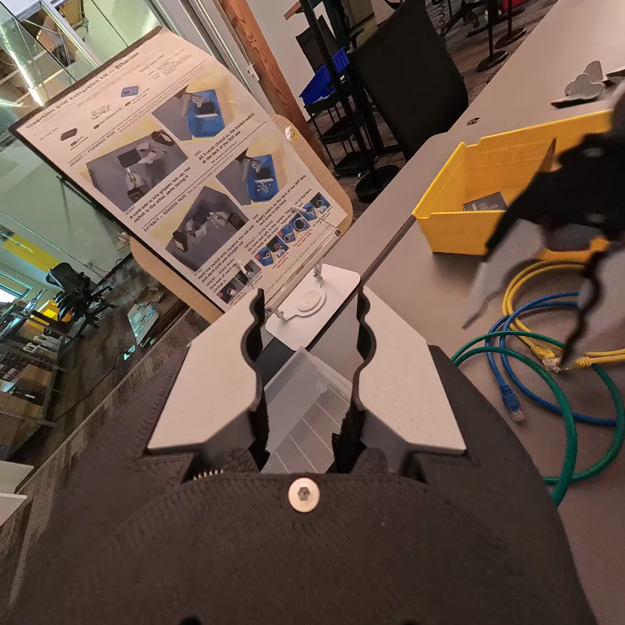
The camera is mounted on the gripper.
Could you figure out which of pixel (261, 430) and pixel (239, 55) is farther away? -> pixel (239, 55)
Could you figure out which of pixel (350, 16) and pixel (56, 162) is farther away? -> pixel (350, 16)
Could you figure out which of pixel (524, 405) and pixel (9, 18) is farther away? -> pixel (9, 18)
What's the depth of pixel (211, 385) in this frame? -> roughly 0.078 m
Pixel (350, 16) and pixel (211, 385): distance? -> roughly 4.650 m
